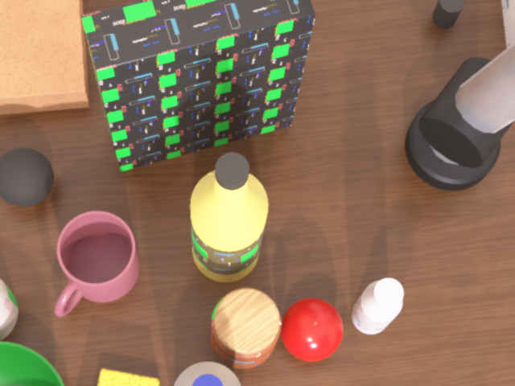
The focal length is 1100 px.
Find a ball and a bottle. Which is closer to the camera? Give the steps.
Ball: pixel (25, 177), depth ≈ 120.0 cm
Bottle: pixel (228, 219), depth ≈ 103.8 cm
Depths: 103.8 < 120.0
Closer: bottle
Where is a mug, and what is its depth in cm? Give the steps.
Location: (96, 260)
Edge pixels: (59, 262), (139, 266)
Apparent span = √((139 − 59)² + (266 − 262)²) = 80 px
Actual span ≈ 8.7 cm
Depth = focal length × actual span / apparent span = 1100 × 8.7 / 80 = 119.6 cm
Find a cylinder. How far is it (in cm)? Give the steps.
Location: (447, 13)
Edge pixels: (436, 6), (457, 16)
Apparent span = √((457 − 436)² + (16 − 6)²) = 23 px
Actual span ≈ 2.8 cm
Depth = focal length × actual span / apparent span = 1100 × 2.8 / 23 = 133.9 cm
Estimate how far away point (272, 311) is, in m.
1.125
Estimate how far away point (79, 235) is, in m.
1.219
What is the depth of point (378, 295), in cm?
111.4
